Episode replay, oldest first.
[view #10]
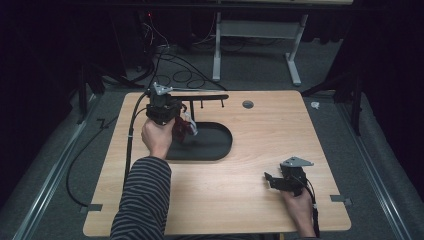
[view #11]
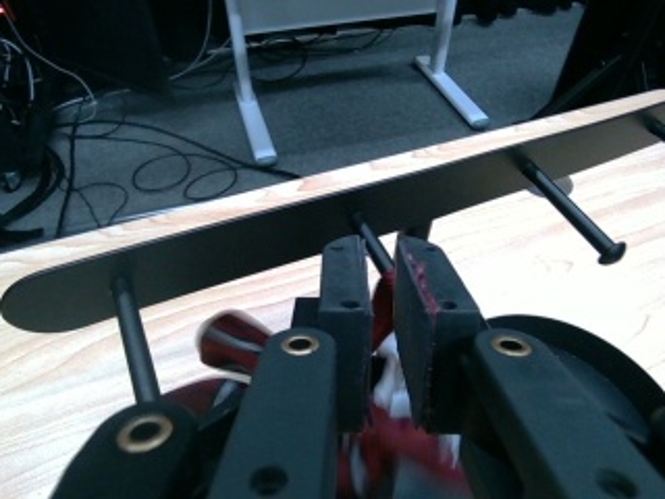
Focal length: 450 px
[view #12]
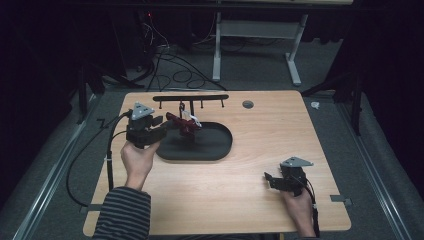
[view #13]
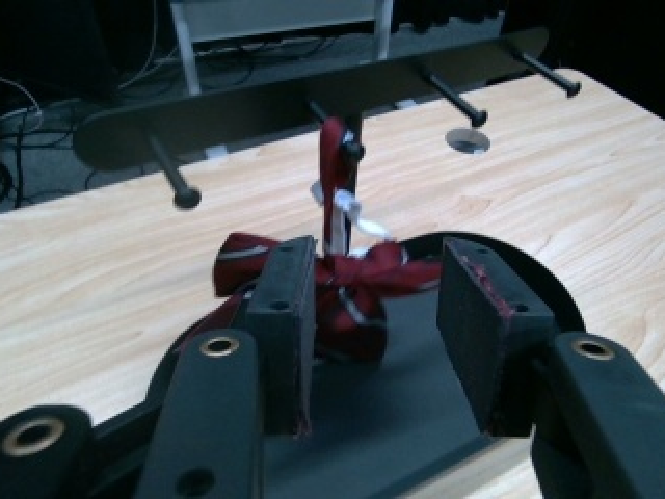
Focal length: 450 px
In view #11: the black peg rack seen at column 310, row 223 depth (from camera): 0.4 feet
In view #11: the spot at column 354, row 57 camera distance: 6.1 feet
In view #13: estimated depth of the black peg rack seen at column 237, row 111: 0.6 feet
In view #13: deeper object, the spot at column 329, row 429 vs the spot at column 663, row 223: the spot at column 663, row 223
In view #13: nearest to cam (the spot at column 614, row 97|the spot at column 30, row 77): the spot at column 614, row 97
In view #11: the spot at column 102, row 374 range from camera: 1.0 feet
